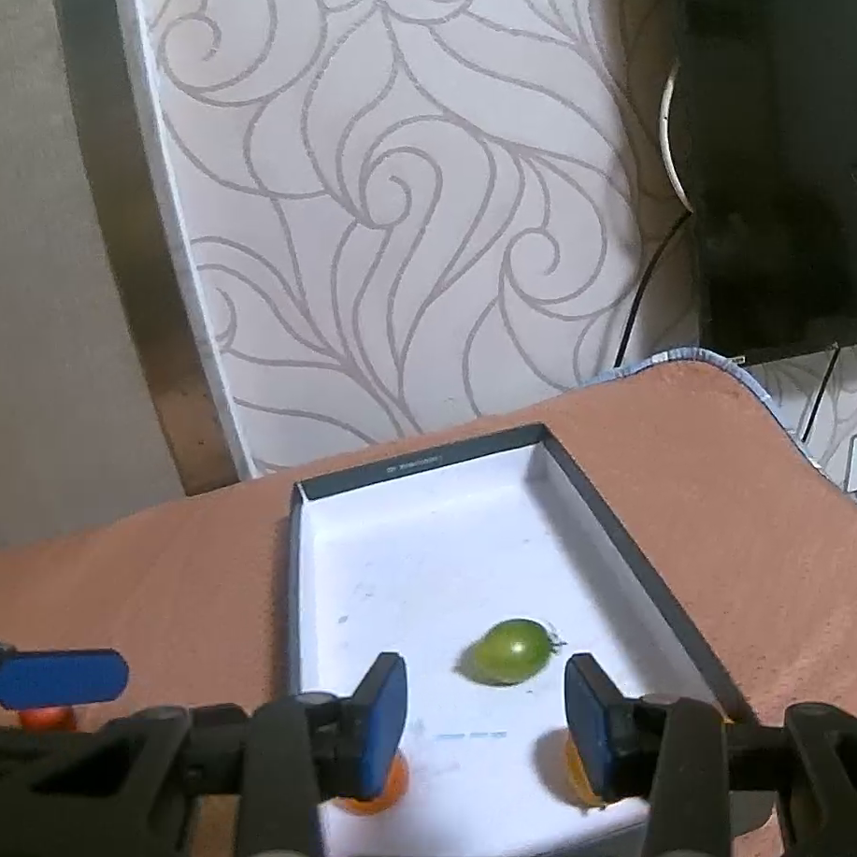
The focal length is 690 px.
- the green tomato breadth: 37 mm
- the green tomato depth value: 307 mm
